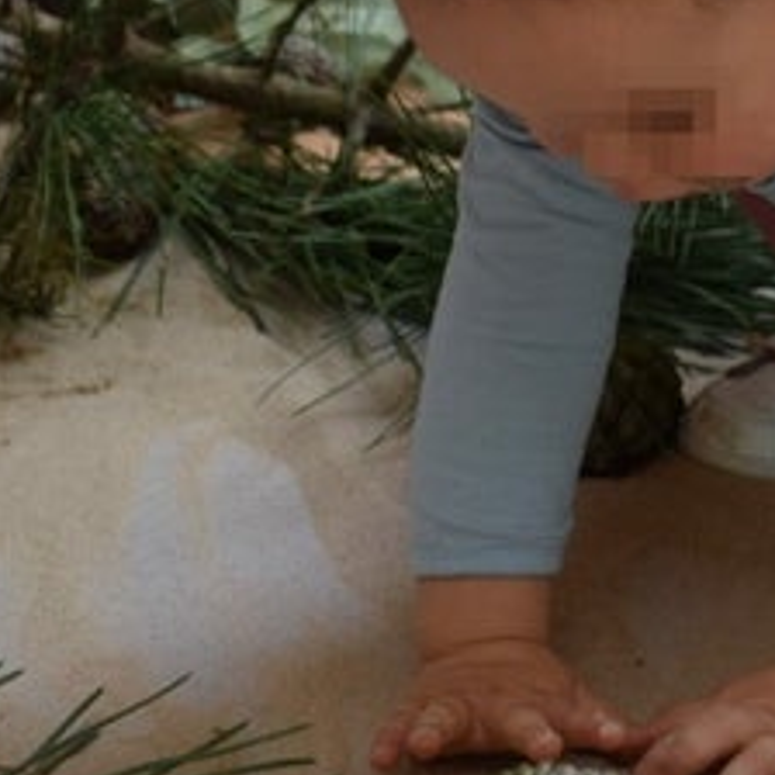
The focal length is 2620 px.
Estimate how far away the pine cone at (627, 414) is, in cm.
145.4
